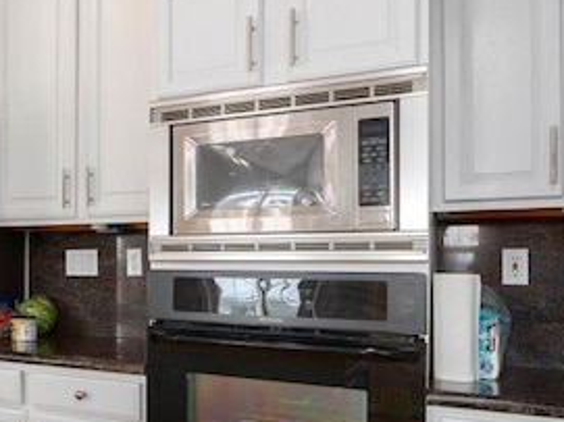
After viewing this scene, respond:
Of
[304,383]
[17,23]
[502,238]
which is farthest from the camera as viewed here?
[17,23]

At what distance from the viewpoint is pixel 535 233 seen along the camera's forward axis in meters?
2.18

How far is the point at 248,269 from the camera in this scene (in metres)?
1.92

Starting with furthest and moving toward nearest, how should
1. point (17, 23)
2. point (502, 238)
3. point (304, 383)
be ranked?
point (17, 23) → point (502, 238) → point (304, 383)

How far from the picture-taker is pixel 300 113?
6.32ft

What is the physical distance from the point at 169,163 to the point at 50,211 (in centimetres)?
72

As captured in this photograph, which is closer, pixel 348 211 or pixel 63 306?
pixel 348 211

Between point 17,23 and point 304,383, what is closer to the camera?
point 304,383

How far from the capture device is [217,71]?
2054 millimetres

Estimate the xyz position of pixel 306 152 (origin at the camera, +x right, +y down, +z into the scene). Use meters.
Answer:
(0.06, -0.16, 1.92)

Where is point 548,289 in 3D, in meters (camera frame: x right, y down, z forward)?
(0.82, 0.26, 2.15)

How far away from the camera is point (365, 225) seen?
1.83m

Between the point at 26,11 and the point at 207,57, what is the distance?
1.02 m

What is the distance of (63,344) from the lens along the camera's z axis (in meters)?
2.38

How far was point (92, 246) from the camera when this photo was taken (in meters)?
2.73

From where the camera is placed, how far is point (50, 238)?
2.81 metres

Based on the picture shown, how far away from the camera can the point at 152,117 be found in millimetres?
2093

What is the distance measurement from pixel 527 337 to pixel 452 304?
1.59ft

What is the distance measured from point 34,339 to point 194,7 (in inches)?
52.4

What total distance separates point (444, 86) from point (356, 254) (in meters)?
0.58

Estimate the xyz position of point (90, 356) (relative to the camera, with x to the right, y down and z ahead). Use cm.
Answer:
(-65, 49, 205)

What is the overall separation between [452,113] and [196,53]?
2.60 ft

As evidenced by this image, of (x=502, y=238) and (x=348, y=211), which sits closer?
(x=348, y=211)
